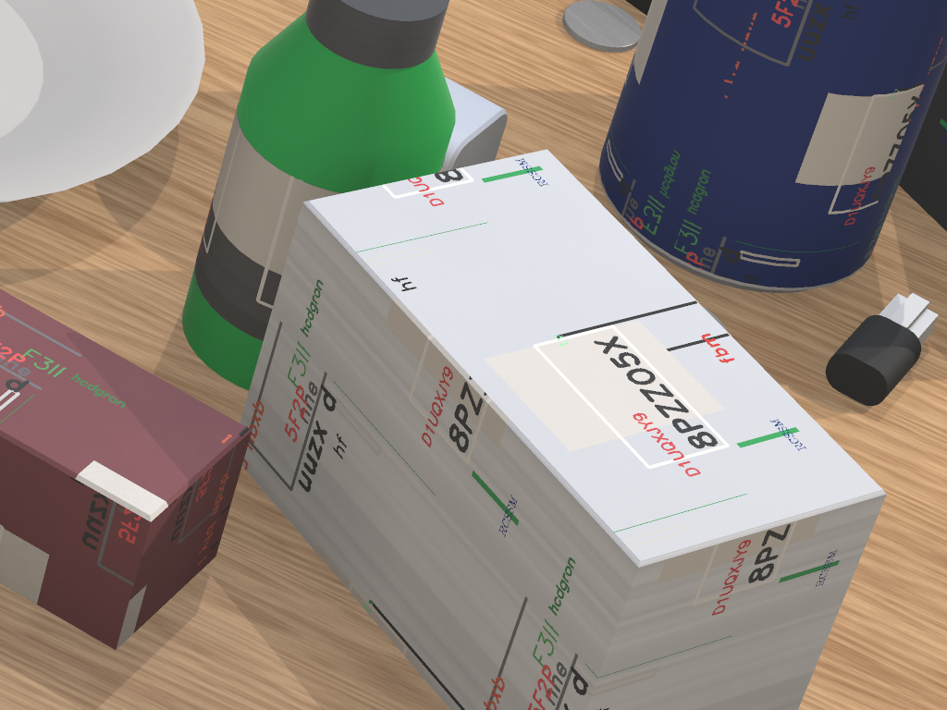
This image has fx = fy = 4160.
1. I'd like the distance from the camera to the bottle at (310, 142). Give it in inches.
About 36.2 inches
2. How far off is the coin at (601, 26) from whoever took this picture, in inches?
About 44.1 inches
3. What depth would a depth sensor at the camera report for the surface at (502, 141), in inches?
About 42.1 inches
